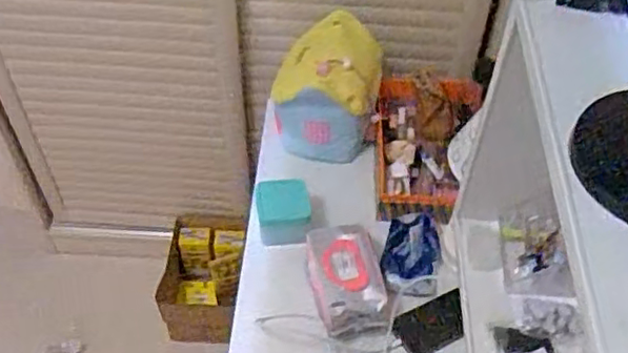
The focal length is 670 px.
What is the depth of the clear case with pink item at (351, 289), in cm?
116.5
